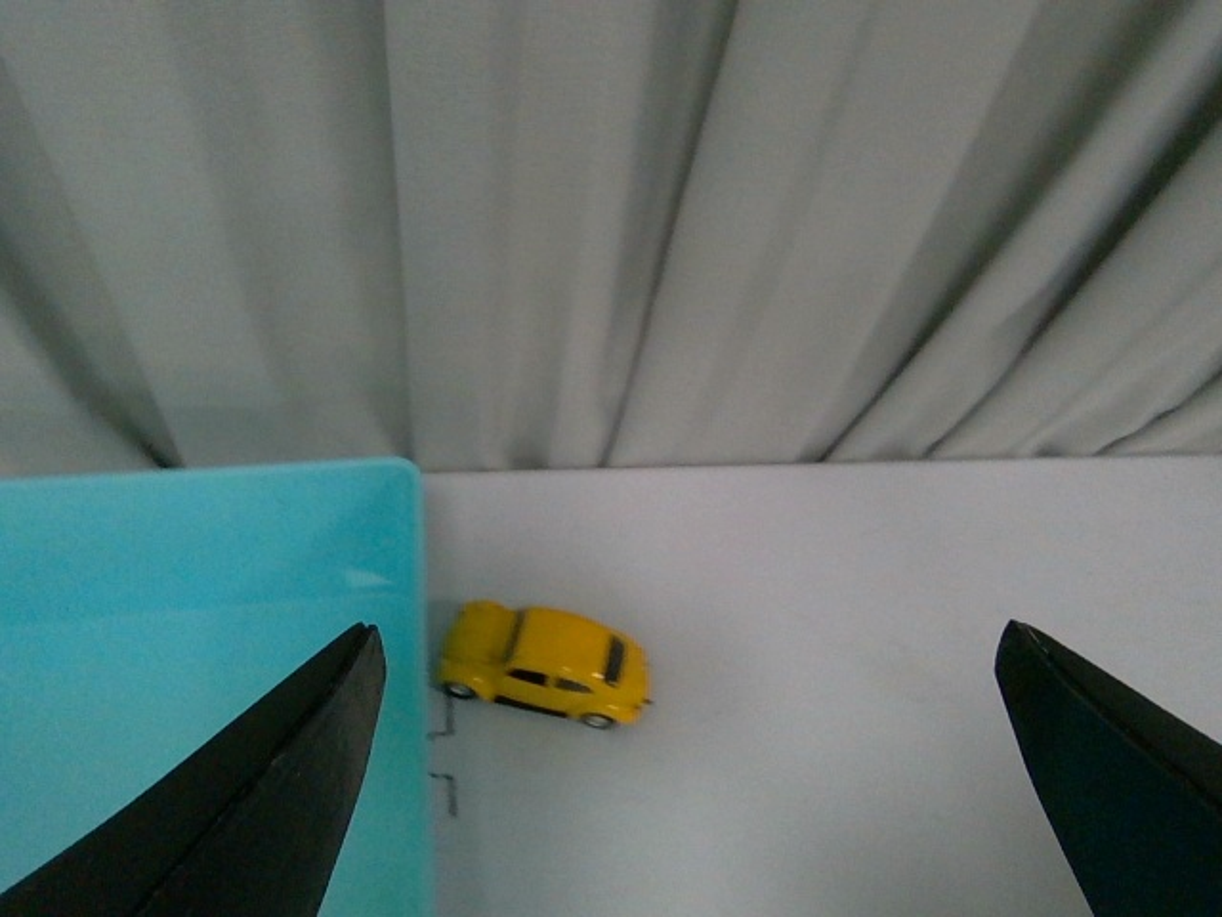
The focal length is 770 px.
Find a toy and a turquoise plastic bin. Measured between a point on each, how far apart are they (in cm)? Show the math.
Toy: pixel (548, 660), depth ≈ 36.4 cm
Turquoise plastic bin: pixel (201, 635), depth ≈ 38.4 cm
Gap in the image plane ≈ 17.8 cm
Depth gap = 38.4 - 36.4 = 2.0 cm
Distance = sqrt(gap in the image plane^2 + depth gap^2) = sqrt(17.8^2 + 2.0^2) = 17.9 cm
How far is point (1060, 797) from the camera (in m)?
0.09
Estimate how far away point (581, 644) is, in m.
0.37
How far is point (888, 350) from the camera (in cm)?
44.6
